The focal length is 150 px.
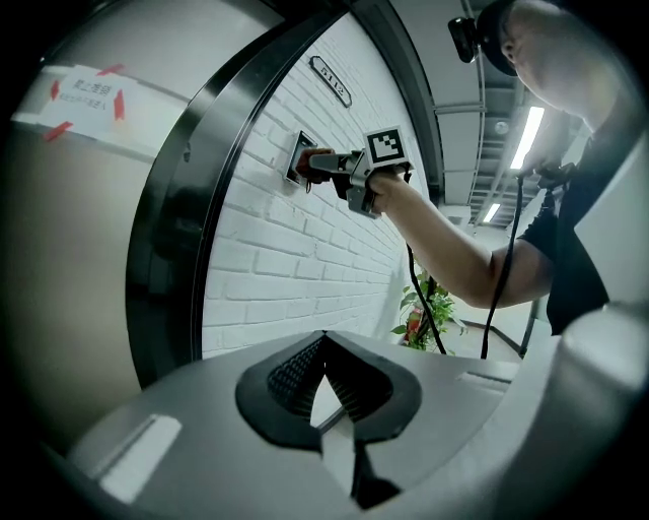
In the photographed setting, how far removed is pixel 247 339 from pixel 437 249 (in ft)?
1.515

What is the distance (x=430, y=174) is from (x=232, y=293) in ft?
12.689

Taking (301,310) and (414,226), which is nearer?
(414,226)

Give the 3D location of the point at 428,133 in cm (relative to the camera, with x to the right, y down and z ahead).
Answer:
(160.9, -194.6, 171.5)

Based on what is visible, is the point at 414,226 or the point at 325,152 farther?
the point at 325,152

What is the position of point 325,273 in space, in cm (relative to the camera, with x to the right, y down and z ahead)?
(0.0, 5.5, 54.2)

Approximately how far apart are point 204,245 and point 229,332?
0.212 meters

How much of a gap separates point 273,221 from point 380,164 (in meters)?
0.269

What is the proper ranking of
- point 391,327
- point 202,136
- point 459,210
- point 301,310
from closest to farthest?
point 202,136 → point 301,310 → point 391,327 → point 459,210

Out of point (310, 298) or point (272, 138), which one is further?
point (310, 298)

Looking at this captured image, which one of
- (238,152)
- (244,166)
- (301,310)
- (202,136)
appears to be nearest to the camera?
(202,136)

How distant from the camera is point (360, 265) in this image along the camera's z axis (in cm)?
74.7

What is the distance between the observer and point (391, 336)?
5.604ft

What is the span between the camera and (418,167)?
172.0 centimetres

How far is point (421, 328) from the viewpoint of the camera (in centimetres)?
128.6

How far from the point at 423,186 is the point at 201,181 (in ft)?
9.398

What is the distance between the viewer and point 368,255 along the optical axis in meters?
0.803

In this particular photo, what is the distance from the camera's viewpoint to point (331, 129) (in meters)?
0.458

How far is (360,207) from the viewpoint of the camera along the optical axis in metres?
0.273

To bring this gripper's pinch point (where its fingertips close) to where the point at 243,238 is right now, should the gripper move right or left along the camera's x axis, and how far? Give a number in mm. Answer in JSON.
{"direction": "left", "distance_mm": 186}

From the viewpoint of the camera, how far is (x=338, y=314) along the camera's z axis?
2.144 feet

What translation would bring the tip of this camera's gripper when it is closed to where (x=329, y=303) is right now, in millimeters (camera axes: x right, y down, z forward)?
(8, 124, 480)

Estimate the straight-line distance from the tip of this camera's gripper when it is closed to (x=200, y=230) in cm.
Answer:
26.2

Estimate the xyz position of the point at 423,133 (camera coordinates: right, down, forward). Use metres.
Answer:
(1.542, -1.961, 1.757)

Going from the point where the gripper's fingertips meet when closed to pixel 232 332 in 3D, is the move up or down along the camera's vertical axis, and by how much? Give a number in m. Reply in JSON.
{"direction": "down", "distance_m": 0.123}

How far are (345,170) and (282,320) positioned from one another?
417 millimetres

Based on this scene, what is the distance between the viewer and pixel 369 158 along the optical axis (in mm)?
217
